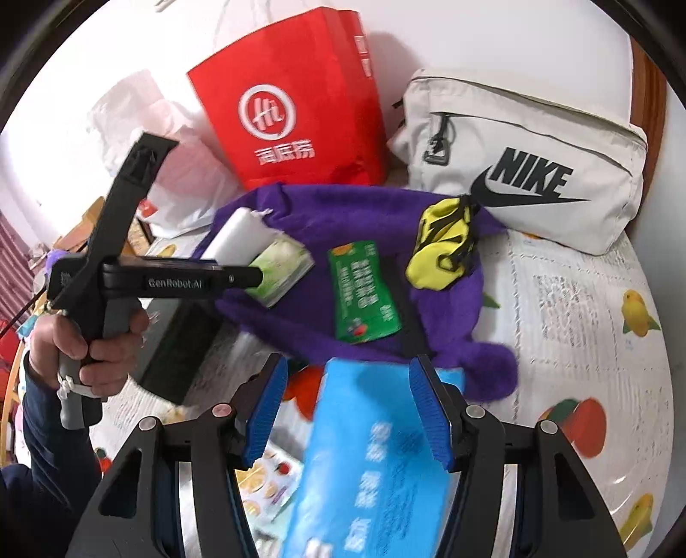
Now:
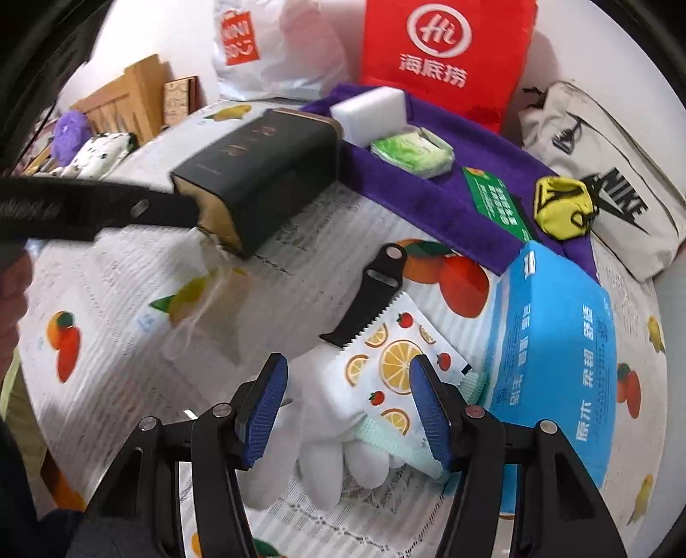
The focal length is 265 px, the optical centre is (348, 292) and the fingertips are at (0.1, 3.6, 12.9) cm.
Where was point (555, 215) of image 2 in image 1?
[422, 268]
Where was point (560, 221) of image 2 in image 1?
[429, 273]
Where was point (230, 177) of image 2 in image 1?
[141, 370]
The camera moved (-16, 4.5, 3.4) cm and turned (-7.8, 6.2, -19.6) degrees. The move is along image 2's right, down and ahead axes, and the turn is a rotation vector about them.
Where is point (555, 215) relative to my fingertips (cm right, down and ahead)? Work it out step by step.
In image 1: (422, 268)
Lens distortion: too large to triangulate
Depth ≈ 19.8 cm
Right of the camera ≈ 20.9 cm
Down from the camera ≈ -7.8 cm
From the fingertips = (right, down, depth) - fingertips = (20.9, -7.8, 19.8) - (0.1, 3.6, 12.9) = (20.8, -11.4, 6.9) cm
Between the fingers? no
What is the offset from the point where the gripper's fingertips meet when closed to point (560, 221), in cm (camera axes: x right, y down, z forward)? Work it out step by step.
In image 1: (429, 273)
Lens distortion: too large to triangulate
Depth ≈ 19.6 cm
Right of the camera ≈ 21.4 cm
Down from the camera ≈ -7.1 cm
From the fingertips = (right, down, depth) - fingertips = (21.4, -7.1, 19.6) - (0.1, 3.6, 12.9) = (21.3, -10.7, 6.7) cm
Between the fingers? no
